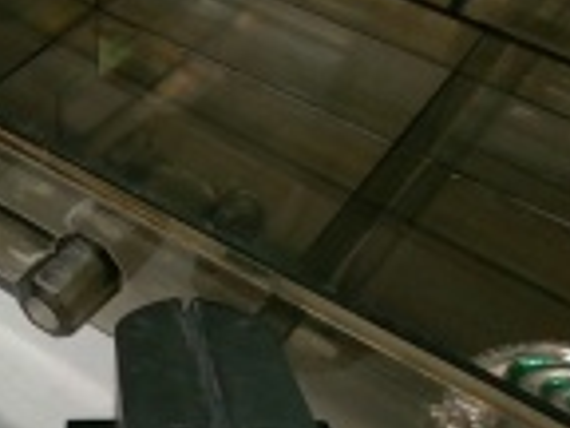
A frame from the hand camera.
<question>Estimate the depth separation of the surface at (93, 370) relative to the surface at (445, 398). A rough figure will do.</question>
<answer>77 millimetres</answer>
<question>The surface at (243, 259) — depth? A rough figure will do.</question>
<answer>88 millimetres</answer>
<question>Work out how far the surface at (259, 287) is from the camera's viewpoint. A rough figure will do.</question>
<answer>88 millimetres</answer>
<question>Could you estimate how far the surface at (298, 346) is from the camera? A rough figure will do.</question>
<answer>89 millimetres</answer>
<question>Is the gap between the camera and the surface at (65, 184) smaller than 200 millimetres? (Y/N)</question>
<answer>Y</answer>
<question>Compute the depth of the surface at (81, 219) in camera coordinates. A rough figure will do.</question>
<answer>98 millimetres</answer>
